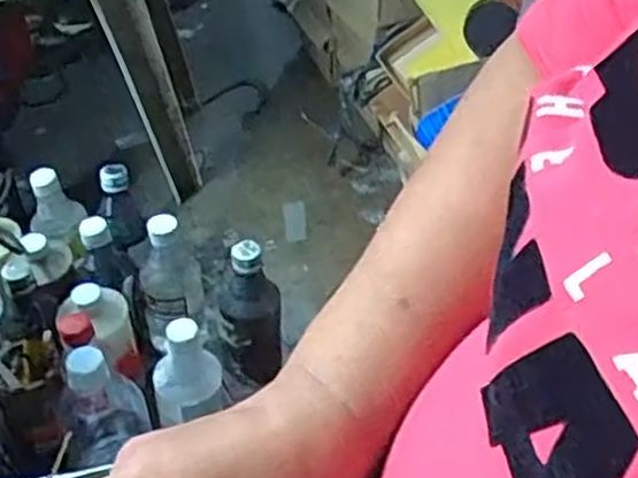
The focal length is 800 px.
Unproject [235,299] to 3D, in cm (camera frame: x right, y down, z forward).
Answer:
(-8.8, 6.3, 84.3)

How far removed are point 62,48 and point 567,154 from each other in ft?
4.636

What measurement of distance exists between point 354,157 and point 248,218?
199 mm

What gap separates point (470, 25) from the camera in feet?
3.521

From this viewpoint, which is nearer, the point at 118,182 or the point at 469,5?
the point at 118,182

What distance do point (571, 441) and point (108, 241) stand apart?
0.723m

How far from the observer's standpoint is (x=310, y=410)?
28.4 cm

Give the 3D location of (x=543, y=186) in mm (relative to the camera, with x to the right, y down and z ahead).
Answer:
(58, -14, 209)

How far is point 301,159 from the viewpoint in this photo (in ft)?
3.942

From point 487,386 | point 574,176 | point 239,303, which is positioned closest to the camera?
point 574,176

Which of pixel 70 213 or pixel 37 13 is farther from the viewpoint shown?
pixel 37 13

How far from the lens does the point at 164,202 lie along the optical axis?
1.116 m

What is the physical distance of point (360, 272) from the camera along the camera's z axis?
1.073 feet

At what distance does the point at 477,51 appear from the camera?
42.56 inches

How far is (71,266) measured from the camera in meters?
0.909

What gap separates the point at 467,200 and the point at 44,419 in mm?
591

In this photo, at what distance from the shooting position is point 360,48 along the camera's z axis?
132.8 cm

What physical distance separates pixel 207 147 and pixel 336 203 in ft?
0.806

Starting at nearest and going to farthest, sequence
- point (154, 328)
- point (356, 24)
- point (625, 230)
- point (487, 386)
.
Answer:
point (625, 230) < point (487, 386) < point (154, 328) < point (356, 24)

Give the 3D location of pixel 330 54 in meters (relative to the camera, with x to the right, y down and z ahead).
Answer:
(0.019, -0.301, 1.306)

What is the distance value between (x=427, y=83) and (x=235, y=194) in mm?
340

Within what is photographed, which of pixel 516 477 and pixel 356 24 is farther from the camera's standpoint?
pixel 356 24

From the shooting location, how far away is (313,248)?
108.4 cm
